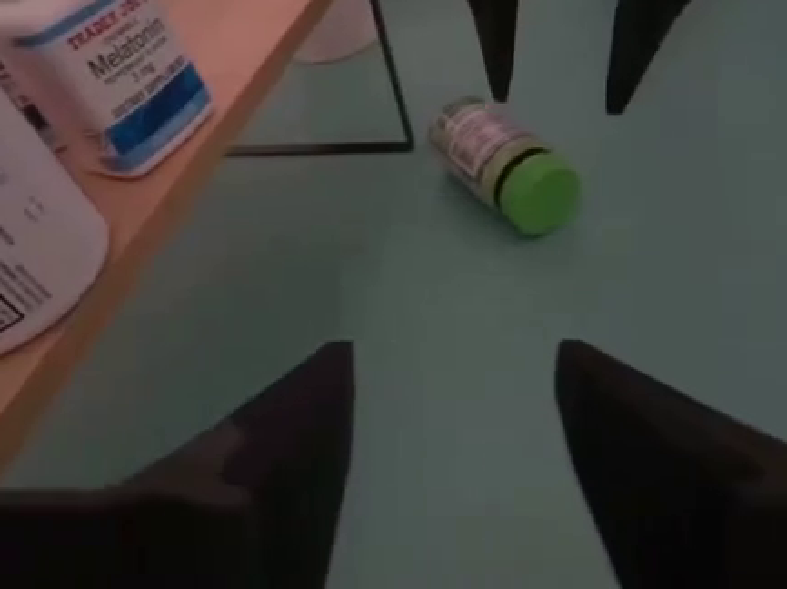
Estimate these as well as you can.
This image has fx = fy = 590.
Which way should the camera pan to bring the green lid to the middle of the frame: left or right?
right
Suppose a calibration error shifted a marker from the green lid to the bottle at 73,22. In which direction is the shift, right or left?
left
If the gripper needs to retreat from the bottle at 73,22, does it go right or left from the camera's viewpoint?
right
